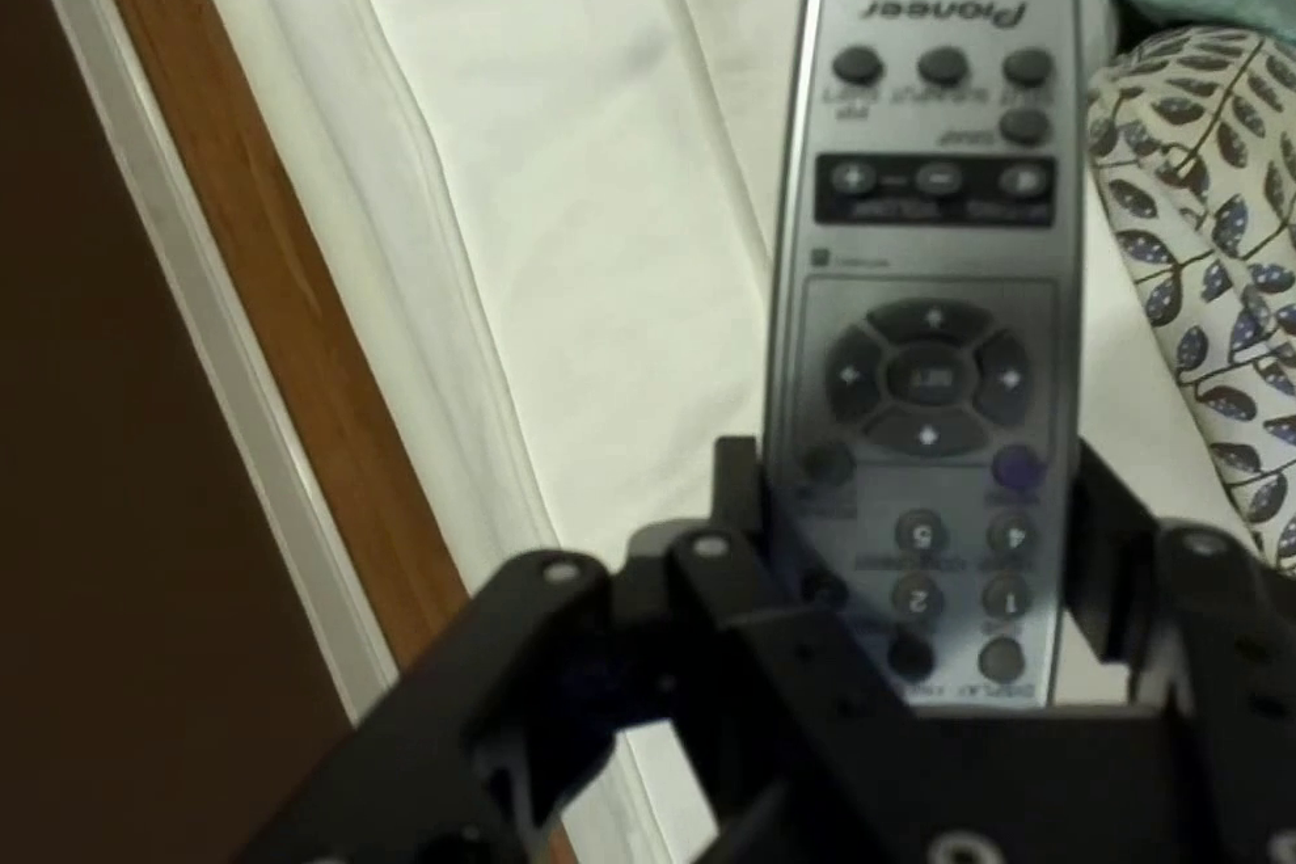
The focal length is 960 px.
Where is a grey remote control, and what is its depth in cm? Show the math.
Position in the image: (928, 265)
Edge pixels: (773, 306), (1080, 318)
Apparent size = √((1080 − 773)² + (318 − 306)²) = 307 px
Physical size ≈ 4.7 cm
Distance from the camera = focal length × physical size / apparent size = 960 × 4.7 / 307 = 14.7 cm
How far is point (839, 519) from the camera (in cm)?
15.1
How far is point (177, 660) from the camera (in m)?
1.43
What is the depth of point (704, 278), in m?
0.33
